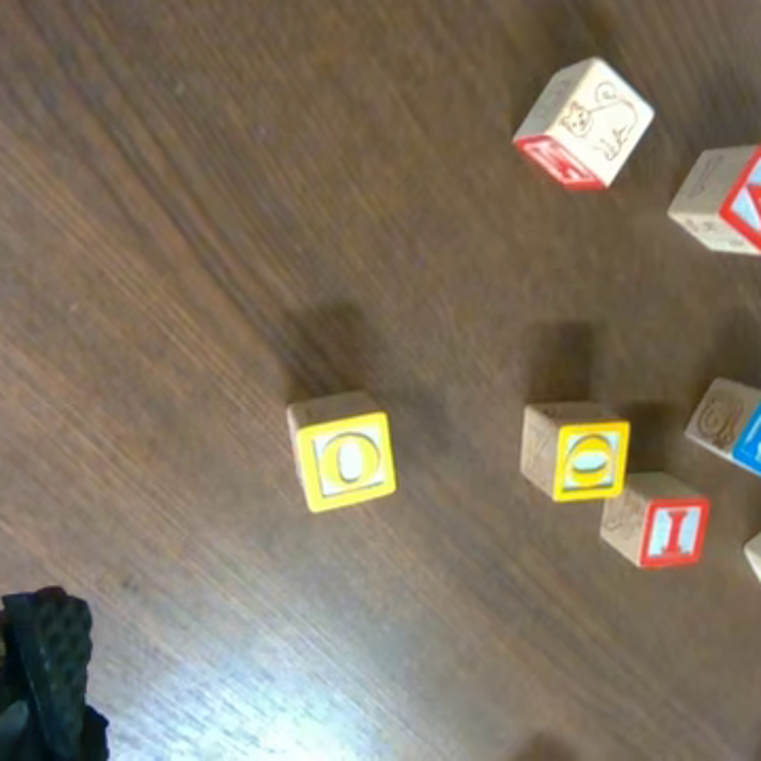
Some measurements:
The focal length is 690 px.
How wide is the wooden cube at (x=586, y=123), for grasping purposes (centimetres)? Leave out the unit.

3.6

